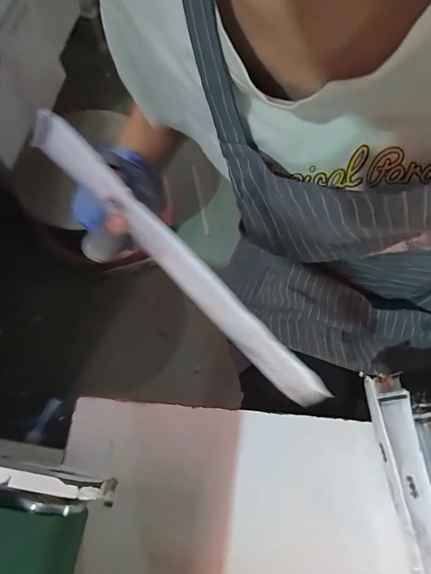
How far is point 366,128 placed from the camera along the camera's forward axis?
226 millimetres

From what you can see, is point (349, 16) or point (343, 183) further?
point (343, 183)

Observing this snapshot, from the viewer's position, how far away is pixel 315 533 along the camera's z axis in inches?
16.54

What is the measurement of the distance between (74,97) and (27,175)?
0.440 metres

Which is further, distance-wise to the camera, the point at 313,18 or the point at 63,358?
the point at 63,358

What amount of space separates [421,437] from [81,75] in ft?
4.328

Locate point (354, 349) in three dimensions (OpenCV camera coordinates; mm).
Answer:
(165, 74, 428)

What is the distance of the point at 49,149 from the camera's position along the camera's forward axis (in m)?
0.261

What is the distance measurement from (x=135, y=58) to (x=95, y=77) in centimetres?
110.0

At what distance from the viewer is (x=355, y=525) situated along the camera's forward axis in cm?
41.6

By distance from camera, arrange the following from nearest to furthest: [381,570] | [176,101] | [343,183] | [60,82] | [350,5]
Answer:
1. [350,5]
2. [343,183]
3. [176,101]
4. [381,570]
5. [60,82]

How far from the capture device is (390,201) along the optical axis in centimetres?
35.0

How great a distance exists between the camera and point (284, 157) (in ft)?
0.837

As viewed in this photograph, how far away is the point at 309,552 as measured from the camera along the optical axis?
413mm

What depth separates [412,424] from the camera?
31.7cm

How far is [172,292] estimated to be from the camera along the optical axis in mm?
874

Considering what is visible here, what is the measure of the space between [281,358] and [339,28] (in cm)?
20.1

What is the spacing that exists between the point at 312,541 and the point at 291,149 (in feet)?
1.410

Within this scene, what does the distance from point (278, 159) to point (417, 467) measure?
0.282 metres

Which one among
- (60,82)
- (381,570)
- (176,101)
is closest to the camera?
(176,101)

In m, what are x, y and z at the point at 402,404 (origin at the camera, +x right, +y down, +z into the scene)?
(0.171, 0.107, 0.328)

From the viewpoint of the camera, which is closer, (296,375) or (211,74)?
(211,74)

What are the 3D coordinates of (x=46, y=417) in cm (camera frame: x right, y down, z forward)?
(-29.3, 22.7, 62.5)
